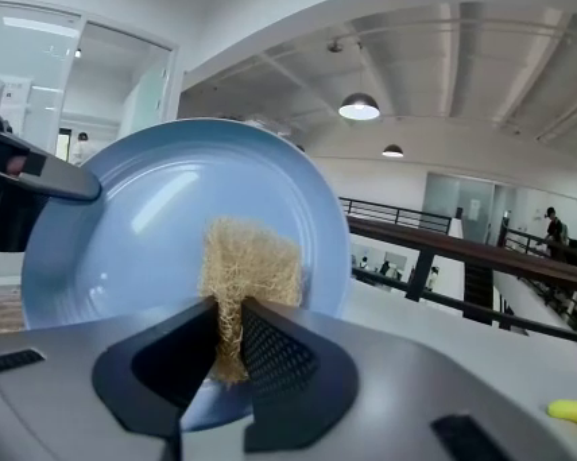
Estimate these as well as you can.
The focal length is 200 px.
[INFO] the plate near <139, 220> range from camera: 163 mm
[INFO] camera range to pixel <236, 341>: 108 mm
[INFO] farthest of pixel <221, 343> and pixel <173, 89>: pixel <173, 89>
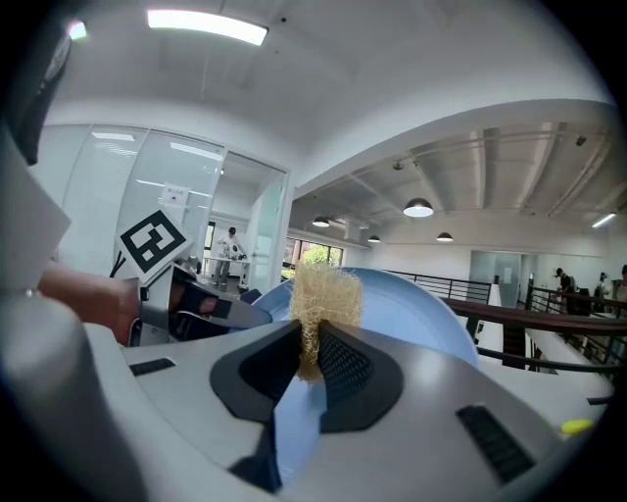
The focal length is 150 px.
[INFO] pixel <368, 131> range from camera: 1198 mm
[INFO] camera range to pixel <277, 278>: 2102 mm
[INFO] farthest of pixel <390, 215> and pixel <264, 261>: pixel <390, 215>
